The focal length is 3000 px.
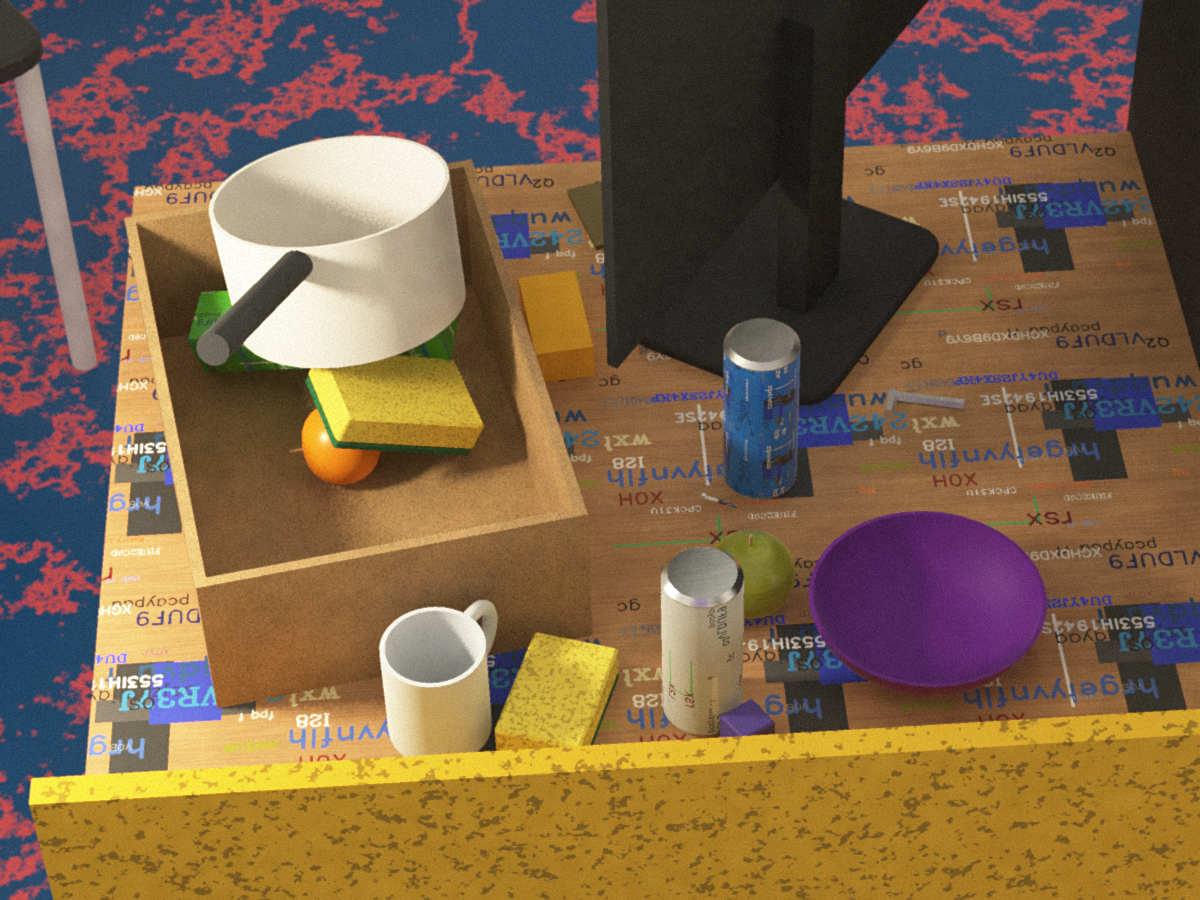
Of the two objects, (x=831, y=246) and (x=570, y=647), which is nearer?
(x=570, y=647)

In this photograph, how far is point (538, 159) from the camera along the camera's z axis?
370.2 cm

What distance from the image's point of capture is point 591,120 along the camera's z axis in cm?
375.4

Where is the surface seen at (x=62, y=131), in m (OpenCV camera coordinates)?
(-0.674, -0.400, 3.765)

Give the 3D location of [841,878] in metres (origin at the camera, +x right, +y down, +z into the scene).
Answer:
(0.155, 0.275, 1.923)

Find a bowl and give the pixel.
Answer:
(927,602)

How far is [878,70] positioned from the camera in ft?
12.504

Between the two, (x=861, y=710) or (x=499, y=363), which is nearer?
(x=861, y=710)

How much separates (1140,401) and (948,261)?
0.205 m

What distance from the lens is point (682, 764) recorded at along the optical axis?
1834 millimetres

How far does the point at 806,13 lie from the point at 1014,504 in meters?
0.378

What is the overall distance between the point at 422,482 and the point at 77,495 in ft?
4.036

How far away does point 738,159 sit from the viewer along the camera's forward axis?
2.114 metres

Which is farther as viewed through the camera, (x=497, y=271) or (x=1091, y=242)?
(x=1091, y=242)

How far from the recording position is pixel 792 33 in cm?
209.4

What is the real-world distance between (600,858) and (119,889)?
30.3 cm

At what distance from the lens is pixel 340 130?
3753 mm

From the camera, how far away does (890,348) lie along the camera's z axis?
225.7cm

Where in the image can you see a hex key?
(919, 400)
